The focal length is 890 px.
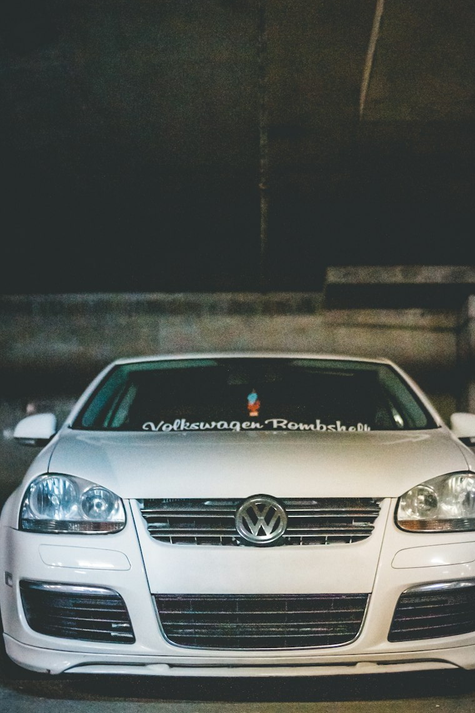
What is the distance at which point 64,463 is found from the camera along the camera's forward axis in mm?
3659

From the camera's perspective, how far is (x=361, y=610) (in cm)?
321

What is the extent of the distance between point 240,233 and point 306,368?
4255mm

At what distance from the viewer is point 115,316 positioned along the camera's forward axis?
11.2 meters

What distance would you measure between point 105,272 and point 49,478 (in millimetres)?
6879

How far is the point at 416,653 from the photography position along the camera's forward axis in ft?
10.6

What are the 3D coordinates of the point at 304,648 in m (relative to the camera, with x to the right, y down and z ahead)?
(0.24, 1.06, 3.20)

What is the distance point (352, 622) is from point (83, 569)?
1.00 m

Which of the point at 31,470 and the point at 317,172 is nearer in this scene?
the point at 31,470

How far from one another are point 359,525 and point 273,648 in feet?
1.79

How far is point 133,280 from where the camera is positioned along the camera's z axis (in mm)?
10568

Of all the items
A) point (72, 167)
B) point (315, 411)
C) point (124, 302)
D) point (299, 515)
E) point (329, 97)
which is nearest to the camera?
point (299, 515)

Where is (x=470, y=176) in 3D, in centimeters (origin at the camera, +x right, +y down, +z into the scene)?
(205, -158, 781)

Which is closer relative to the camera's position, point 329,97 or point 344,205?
point 329,97

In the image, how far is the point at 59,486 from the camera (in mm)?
3545

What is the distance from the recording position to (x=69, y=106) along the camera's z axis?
6.59 meters

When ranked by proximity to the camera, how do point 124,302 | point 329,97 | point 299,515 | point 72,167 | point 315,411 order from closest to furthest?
1. point 299,515
2. point 315,411
3. point 329,97
4. point 72,167
5. point 124,302

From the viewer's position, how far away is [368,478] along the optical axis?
341cm

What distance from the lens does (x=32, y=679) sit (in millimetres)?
3596

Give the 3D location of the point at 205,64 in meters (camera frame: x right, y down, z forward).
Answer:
(-0.21, -1.95, 5.97)

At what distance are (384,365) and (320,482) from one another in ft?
5.96

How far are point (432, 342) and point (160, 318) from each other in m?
3.41

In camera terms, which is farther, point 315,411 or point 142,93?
point 142,93
